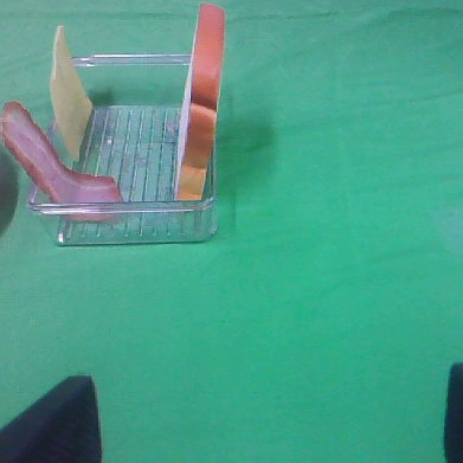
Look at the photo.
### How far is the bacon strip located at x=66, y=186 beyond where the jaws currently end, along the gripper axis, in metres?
About 0.361 metres.

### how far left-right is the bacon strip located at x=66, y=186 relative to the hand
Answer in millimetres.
149 millimetres to the left.

